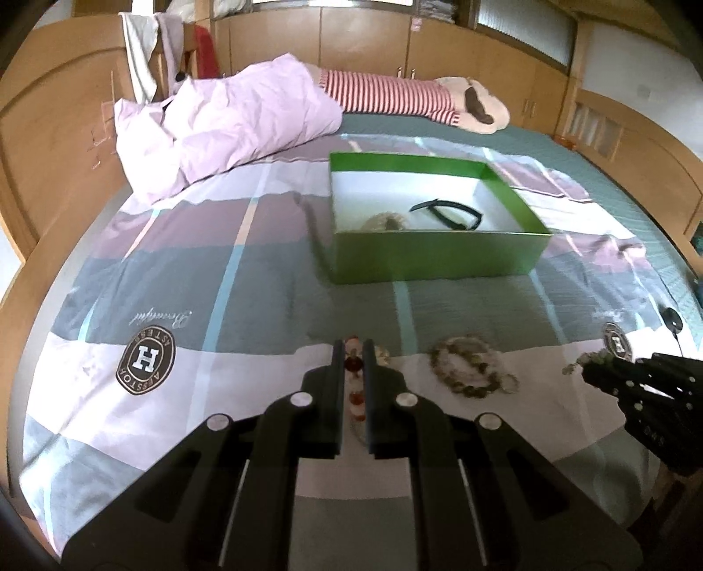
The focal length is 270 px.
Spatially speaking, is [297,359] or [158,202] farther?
[158,202]

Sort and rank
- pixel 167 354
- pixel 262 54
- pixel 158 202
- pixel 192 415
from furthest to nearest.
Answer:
pixel 262 54 → pixel 158 202 → pixel 167 354 → pixel 192 415

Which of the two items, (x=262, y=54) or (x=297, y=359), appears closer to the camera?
(x=297, y=359)

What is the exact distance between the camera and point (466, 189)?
434 millimetres

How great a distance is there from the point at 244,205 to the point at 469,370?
38.6cm

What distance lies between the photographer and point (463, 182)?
0.426 meters

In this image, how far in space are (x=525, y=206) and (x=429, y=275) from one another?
0.187 m

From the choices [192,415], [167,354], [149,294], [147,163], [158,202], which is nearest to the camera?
[192,415]

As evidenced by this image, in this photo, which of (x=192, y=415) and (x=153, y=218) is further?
(x=153, y=218)

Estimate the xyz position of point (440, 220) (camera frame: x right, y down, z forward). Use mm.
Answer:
(132, -87, 382)

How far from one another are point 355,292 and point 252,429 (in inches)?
8.91

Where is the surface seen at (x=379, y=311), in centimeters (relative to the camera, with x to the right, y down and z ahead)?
(2.9, 3.3, 27.3)

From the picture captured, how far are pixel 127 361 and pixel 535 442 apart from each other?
41.5 cm

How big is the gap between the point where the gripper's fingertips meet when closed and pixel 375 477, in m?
0.123

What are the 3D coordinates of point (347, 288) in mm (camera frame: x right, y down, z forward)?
(-5, 10, 290)

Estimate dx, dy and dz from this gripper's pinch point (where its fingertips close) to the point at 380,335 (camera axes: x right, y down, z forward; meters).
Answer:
(0.027, 0.020, 0.123)

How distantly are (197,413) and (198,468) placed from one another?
188 millimetres

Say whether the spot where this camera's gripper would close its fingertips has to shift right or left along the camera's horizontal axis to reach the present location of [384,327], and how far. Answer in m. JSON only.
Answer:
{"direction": "right", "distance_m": 0.032}

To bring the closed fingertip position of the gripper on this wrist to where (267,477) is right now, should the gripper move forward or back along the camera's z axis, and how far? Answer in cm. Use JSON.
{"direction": "back", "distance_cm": 8.8}

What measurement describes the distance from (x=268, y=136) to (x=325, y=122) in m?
0.167

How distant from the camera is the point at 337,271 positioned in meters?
0.279

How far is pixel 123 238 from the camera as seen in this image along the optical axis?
331 millimetres

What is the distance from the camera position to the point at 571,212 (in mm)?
477

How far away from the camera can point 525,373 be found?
224 millimetres

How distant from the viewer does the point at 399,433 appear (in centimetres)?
6.4

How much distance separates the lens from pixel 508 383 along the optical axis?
21.7 centimetres

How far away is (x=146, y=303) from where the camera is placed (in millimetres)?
255
